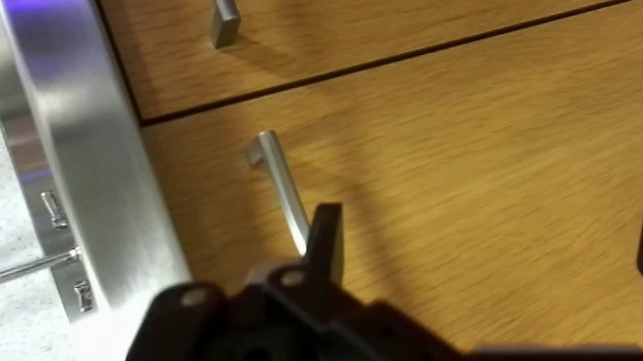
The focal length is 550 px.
the spot at pixel (324, 304) or the spot at pixel (118, 76) in front - the spot at pixel (324, 304)
the spot at pixel (418, 42) depth from viewpoint - 34.3cm
sensor-to-spot at pixel (584, 314) distance - 34.5cm
the spot at pixel (324, 304)–the spot at pixel (580, 285) distance - 29.9cm
the spot at pixel (580, 285) distance to camera - 34.9cm
the spot at pixel (461, 101) range from camera - 34.6cm
